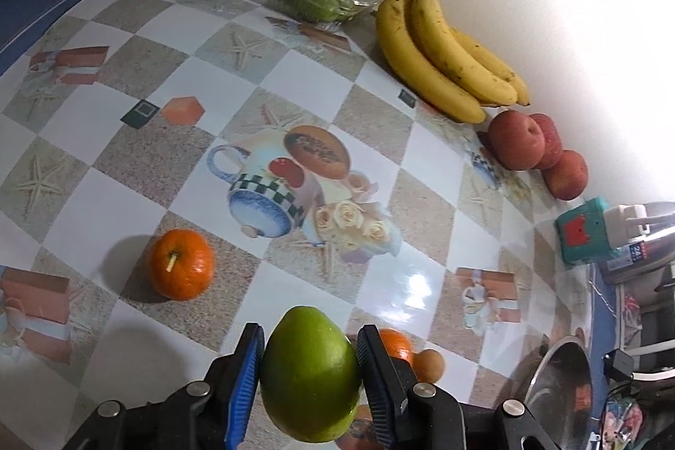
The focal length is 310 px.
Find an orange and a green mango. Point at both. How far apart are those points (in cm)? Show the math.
Orange: at (180, 263), depth ≈ 14.0 cm
Green mango: at (310, 381), depth ≈ 9.4 cm
Gap in the image plane ≈ 7.3 cm
Depth gap = 14.0 − 9.4 = 4.6 cm
Total distance = √(gap in the image plane² + depth gap²) = √(7.3² + 4.6²) = 8.6 cm
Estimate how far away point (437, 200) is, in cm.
24.6
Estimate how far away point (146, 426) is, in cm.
6.2
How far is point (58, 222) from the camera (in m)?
0.145
